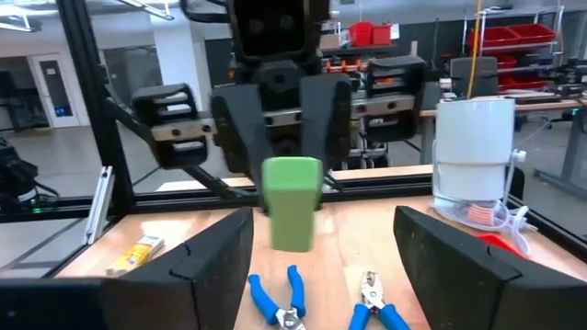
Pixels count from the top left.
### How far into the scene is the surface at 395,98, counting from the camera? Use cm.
19.3cm

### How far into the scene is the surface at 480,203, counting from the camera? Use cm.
46.9cm

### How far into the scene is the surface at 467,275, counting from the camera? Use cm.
6.7cm

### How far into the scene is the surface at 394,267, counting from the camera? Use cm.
40.1cm

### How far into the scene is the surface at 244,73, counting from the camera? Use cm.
19.4cm

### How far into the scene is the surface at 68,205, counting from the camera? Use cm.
64.6cm

